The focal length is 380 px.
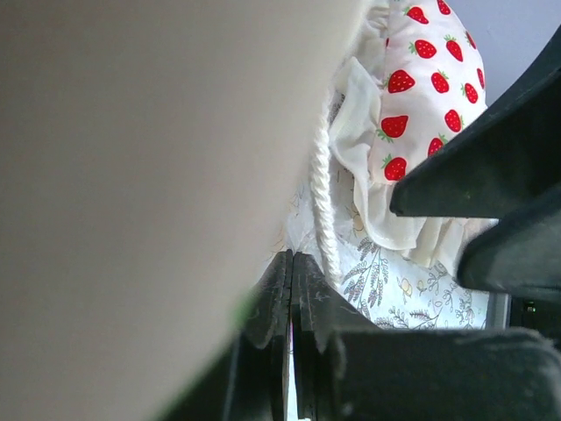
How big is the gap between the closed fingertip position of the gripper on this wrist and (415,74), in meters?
0.17

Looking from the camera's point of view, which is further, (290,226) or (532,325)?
(532,325)

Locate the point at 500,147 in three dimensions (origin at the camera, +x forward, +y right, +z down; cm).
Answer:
(13.3, 8.0, -2.3)

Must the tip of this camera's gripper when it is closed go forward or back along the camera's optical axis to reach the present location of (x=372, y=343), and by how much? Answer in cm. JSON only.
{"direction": "back", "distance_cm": 11.7}

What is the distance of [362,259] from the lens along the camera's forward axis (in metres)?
0.24

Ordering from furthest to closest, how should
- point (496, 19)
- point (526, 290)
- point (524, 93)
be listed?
point (496, 19), point (524, 93), point (526, 290)

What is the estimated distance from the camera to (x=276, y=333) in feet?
0.23

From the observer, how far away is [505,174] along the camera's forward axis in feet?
0.45

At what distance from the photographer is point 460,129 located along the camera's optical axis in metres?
0.24

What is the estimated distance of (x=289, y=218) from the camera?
0.685ft

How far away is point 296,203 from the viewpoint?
0.708ft

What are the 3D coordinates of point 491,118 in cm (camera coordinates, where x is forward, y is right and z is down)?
(13.0, 7.5, -3.3)

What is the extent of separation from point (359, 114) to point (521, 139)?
0.340 ft

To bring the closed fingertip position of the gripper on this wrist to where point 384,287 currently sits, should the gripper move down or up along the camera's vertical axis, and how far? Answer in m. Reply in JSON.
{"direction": "down", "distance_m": 0.031}

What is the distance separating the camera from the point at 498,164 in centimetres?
13.6

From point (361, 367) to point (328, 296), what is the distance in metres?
0.07

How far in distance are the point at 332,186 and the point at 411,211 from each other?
0.328 feet

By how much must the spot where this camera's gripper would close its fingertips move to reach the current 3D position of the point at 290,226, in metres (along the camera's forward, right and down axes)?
(0.059, -0.001, -0.011)

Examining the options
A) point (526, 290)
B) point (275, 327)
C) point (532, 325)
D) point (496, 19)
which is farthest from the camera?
point (496, 19)

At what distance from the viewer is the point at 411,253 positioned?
0.27 meters

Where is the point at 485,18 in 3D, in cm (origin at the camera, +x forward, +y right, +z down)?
(46.2, 26.0, -24.3)

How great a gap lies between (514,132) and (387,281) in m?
0.14

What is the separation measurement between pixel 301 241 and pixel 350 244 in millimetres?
41

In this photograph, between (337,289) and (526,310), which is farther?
(526,310)

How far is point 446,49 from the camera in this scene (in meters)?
0.26

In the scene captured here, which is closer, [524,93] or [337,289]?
[524,93]

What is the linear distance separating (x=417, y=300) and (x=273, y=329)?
0.730 feet
